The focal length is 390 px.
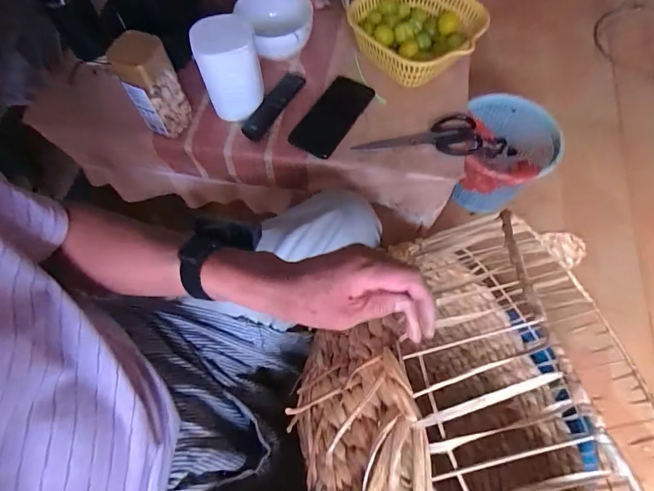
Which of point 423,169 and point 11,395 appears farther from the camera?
point 423,169

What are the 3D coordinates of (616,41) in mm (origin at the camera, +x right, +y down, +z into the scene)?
(961, -675, 1293)

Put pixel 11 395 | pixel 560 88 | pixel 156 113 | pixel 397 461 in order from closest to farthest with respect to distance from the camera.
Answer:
pixel 11 395 < pixel 397 461 < pixel 156 113 < pixel 560 88

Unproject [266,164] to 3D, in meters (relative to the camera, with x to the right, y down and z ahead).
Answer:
(-0.099, -0.131, 0.635)

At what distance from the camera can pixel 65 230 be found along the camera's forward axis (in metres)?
0.359

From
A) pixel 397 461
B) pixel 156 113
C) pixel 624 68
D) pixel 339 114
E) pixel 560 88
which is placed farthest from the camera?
pixel 560 88

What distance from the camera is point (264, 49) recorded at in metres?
0.663

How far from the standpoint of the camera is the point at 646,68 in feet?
4.097

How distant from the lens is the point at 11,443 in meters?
0.256

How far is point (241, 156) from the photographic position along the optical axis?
628 mm

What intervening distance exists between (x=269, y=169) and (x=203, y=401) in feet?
1.206

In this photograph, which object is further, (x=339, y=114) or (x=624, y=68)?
(x=624, y=68)

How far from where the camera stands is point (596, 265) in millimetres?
1037

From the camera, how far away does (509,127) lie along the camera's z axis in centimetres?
96.8

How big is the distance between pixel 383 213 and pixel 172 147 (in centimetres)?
37.3

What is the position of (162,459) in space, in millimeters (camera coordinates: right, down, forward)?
(-147, 192, 350)

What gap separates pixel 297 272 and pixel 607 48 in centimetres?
153.7

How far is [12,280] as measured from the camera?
0.279 meters

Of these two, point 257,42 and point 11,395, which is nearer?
point 11,395

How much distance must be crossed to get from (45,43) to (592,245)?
4.494 feet

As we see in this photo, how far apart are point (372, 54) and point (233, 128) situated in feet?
0.836

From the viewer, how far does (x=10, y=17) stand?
0.677m

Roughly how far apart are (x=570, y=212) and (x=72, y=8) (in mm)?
1292
